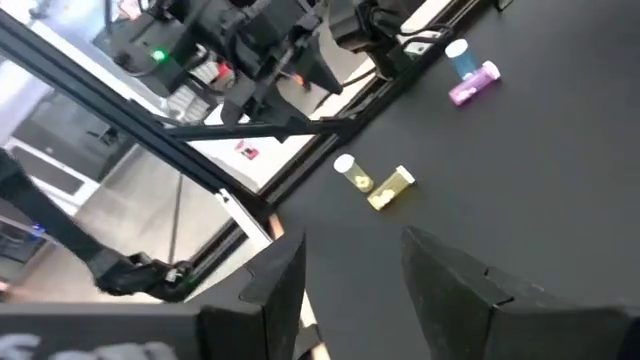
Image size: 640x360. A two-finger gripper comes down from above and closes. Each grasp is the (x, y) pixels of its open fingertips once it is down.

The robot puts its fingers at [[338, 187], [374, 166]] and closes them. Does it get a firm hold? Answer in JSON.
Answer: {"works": true}

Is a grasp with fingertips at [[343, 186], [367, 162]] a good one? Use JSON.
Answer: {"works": true}

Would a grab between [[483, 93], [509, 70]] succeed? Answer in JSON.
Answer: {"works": false, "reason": "misses"}

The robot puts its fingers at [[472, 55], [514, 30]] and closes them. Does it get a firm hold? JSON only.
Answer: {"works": false, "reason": "finger_hits_object"}

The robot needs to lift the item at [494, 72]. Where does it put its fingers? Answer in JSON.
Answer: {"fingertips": [[448, 79], [487, 54]]}

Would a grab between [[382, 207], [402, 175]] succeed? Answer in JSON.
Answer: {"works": false, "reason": "too_narrow"}

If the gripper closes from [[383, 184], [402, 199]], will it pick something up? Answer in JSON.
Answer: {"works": true}

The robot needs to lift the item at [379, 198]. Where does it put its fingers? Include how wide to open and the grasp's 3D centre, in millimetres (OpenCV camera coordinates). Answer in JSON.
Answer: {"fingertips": [[371, 210], [411, 170]], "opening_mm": 74, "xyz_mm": [93, 11, 431]}

